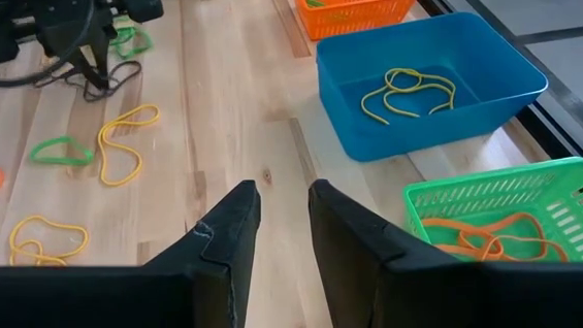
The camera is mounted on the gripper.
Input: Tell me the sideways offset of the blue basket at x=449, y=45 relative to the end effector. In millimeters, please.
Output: right by 214 millimeters
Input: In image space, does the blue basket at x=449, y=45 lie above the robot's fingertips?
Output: yes
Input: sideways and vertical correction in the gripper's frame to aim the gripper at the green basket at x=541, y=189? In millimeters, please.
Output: right by 227 millimeters, down by 82 millimeters
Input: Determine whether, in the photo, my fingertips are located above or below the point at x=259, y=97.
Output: below
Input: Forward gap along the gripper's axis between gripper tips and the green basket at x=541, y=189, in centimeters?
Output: 15.0 centimeters
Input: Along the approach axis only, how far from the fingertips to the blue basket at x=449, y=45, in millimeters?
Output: 307 millimeters
